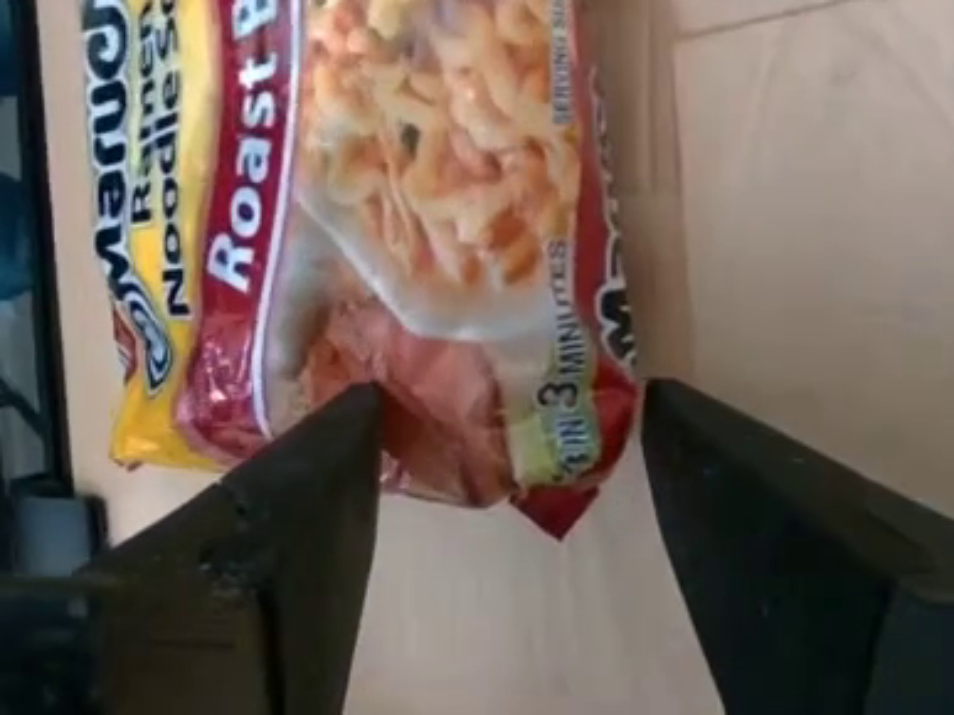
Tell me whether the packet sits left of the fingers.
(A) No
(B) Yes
(B)
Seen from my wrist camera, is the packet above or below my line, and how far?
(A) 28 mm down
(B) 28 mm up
(B)
